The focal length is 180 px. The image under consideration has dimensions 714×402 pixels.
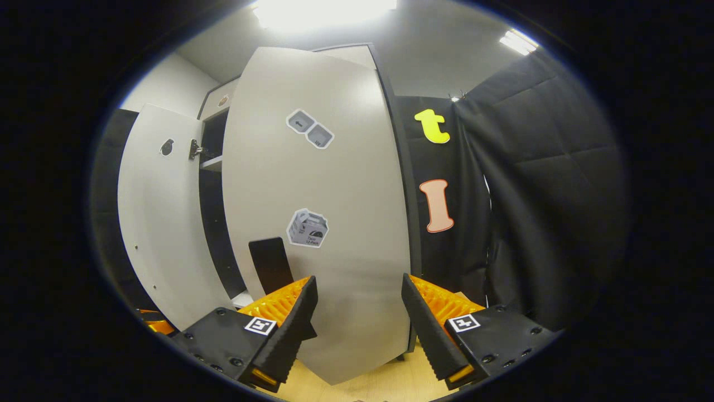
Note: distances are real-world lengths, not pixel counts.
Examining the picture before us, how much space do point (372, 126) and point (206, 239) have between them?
1.582 feet

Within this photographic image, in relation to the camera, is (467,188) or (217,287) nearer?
(217,287)

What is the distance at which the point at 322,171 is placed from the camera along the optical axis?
10.18 inches

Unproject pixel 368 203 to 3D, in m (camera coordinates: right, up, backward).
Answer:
(0.017, 0.002, -0.266)

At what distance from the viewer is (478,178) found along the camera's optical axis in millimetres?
870

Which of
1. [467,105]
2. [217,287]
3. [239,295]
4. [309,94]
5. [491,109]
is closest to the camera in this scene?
[309,94]

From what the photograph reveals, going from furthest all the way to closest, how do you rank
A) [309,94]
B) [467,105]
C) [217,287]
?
[467,105], [217,287], [309,94]

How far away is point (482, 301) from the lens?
0.71 meters

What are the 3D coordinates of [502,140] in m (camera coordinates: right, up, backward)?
(0.737, 0.372, -0.626)

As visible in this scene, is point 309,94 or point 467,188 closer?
point 309,94

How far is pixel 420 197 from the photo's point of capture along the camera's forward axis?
866 mm

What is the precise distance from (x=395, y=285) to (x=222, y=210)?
0.51 meters

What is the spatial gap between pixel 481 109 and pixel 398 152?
97.9 cm

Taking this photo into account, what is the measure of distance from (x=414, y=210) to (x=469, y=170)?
2.978 feet

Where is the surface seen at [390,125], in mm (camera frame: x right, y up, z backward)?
(56, 151, -269)

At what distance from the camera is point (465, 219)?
89.9cm

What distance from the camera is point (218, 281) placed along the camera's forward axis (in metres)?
0.32

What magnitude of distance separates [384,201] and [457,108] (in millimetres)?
1209

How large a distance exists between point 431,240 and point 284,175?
828 millimetres

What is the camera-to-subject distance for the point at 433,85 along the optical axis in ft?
3.29

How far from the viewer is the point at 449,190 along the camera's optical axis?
2.956 feet

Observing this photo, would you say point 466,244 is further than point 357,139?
Yes

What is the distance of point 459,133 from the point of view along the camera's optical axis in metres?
0.94
